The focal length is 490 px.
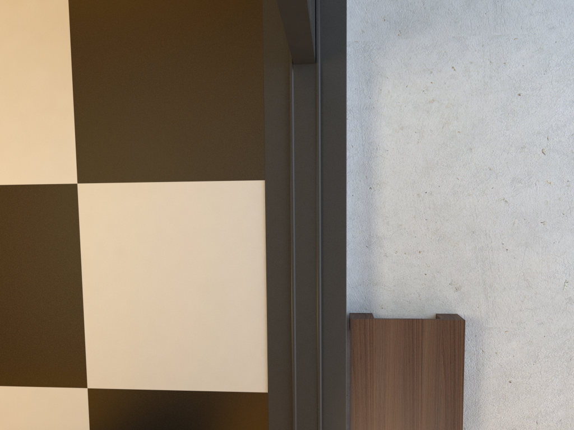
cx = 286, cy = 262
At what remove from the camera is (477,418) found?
1.64m

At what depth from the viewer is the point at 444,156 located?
1.57 meters

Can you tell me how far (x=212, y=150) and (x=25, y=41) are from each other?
673mm

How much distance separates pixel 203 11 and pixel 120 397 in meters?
1.23

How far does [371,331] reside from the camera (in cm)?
154

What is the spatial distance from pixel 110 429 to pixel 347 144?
1.21m

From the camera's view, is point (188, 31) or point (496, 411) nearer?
point (188, 31)

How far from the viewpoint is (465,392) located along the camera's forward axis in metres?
1.63

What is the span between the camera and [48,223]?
1.58 m

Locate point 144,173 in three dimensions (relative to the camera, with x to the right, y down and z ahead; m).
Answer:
(-0.44, -0.27, 1.53)

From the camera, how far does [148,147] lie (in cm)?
152

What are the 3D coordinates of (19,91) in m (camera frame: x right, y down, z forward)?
(-0.83, -0.53, 1.54)

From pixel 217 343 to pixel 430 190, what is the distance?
836 mm

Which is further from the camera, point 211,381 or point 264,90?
point 211,381

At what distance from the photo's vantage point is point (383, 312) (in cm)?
163

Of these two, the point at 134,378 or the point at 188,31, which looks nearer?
the point at 188,31

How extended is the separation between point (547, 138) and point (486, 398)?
85 cm

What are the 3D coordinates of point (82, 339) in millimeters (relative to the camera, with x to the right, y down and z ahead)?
(-663, 252, 1602)

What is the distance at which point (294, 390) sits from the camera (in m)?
1.53

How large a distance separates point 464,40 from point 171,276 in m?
1.17

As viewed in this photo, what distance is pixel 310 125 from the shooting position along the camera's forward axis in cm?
145
